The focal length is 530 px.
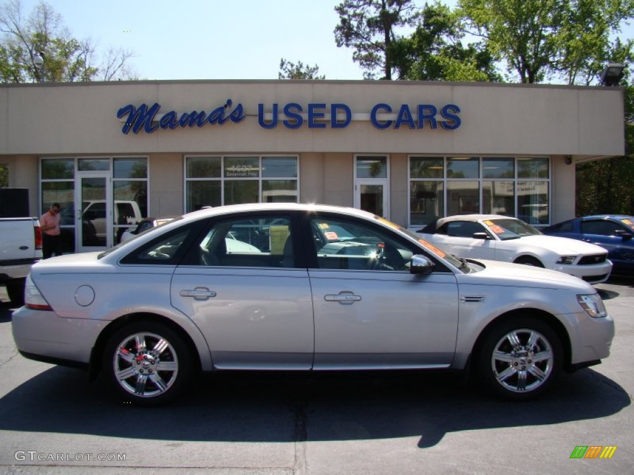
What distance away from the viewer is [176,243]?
14.5ft

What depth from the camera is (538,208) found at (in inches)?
645

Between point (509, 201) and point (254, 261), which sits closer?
point (254, 261)

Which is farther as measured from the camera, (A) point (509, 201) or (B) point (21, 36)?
(B) point (21, 36)

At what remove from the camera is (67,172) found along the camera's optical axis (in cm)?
1572

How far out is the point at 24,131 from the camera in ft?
48.9

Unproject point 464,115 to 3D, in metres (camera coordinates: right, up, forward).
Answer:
(4.15, 3.44, 14.93)

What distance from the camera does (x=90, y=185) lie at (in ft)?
51.2

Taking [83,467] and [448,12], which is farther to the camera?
[448,12]

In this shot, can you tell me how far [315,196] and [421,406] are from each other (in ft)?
37.5

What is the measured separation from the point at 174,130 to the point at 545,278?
39.8ft

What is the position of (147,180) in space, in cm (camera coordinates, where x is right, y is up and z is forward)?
(-496, 167, 1543)

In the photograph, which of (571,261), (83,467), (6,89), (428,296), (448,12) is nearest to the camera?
(83,467)

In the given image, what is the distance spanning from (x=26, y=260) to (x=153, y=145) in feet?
22.7

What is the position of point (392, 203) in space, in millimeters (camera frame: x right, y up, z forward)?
(2244, 1017, 15633)

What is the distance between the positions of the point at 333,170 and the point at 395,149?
6.15ft

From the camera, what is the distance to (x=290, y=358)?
13.8ft

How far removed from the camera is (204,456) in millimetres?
3494

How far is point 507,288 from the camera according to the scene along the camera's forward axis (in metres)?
4.29

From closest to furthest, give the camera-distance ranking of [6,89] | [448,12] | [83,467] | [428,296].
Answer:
[83,467], [428,296], [6,89], [448,12]

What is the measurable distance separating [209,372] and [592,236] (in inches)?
403

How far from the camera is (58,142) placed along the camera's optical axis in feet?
48.5

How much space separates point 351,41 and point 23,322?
34.0m
